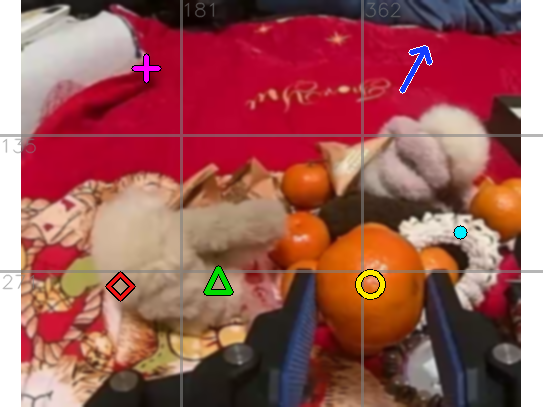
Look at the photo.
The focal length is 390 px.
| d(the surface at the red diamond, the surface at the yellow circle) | 123 mm. |
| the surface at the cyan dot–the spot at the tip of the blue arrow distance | 432 mm. |
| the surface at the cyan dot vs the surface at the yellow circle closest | The surface at the yellow circle. |
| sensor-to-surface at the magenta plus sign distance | 466 mm. |
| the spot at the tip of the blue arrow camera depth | 531 mm. |
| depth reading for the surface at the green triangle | 206 mm. |
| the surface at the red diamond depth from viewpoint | 176 mm. |
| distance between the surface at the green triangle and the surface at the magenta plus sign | 360 mm. |
